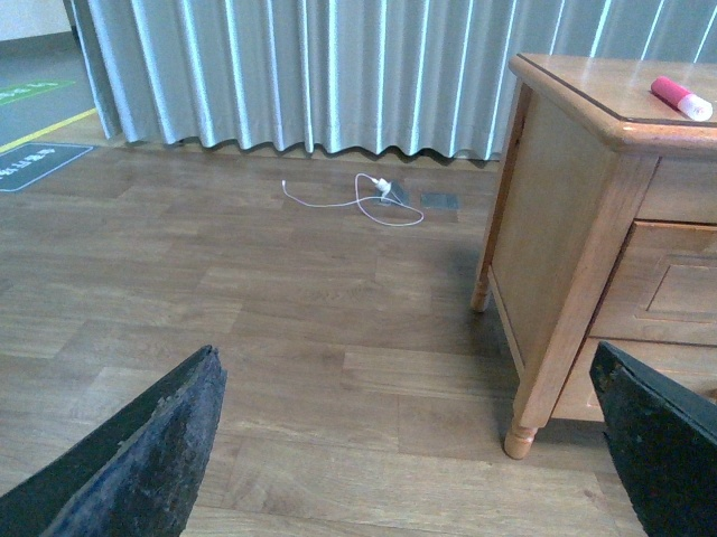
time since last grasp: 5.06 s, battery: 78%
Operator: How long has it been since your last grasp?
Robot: It has been 5.06 seconds since my last grasp.
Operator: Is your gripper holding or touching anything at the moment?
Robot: No, my gripper is empty and isn't touching anything.
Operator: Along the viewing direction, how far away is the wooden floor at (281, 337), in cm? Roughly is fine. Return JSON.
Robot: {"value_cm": 91}
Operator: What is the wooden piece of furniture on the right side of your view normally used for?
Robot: It is normally used for storing things such as clothes in its drawers.
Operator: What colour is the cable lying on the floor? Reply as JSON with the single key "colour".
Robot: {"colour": "white"}
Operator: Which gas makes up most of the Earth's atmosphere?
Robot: Nitrogen
